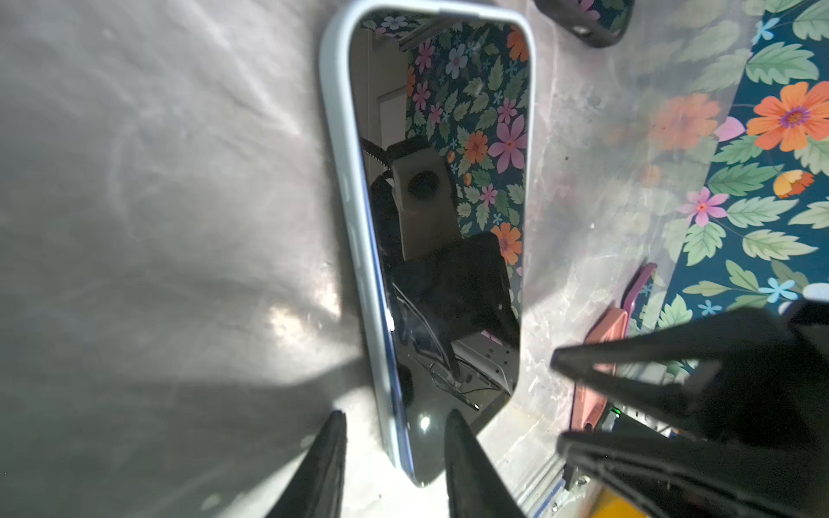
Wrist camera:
Quick one: gripper-relative move to the phone at (x=427, y=69), all three components?
(A) 1cm to the right, 10cm up, 4cm forward (B) 1cm to the right, 10cm down, 4cm forward
(A) 1cm to the right, 10cm up, 4cm forward
